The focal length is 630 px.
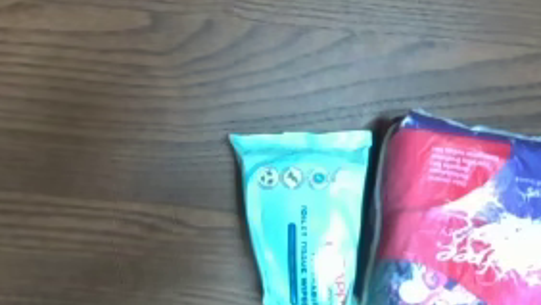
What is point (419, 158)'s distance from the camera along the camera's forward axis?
1.182 ft

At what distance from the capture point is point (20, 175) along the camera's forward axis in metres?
0.389

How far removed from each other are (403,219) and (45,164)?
0.734 feet

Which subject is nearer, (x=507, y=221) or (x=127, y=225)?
(x=507, y=221)

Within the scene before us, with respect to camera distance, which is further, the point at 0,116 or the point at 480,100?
the point at 480,100

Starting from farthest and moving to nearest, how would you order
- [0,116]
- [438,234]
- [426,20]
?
[426,20], [0,116], [438,234]

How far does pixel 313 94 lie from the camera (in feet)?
1.341

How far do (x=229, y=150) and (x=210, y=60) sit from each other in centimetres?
6.0

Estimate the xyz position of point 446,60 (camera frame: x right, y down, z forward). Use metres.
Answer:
(0.115, -0.061, 0.418)

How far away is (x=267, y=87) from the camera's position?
0.406 metres

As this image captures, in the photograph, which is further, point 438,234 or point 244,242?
point 244,242

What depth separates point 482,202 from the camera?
0.359 metres

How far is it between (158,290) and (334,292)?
113mm

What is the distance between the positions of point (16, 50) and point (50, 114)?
46 millimetres

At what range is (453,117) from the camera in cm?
41.8

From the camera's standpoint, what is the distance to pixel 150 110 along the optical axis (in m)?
0.398

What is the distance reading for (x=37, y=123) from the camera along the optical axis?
391 millimetres

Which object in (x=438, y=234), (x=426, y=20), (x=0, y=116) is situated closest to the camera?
(x=438, y=234)

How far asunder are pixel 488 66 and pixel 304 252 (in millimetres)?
177

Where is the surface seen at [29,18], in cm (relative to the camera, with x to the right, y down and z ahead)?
(-15.5, -8.6, 39.0)

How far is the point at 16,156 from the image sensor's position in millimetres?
389

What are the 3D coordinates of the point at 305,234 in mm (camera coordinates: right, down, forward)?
(20, 49, 374)

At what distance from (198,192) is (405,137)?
13.4cm
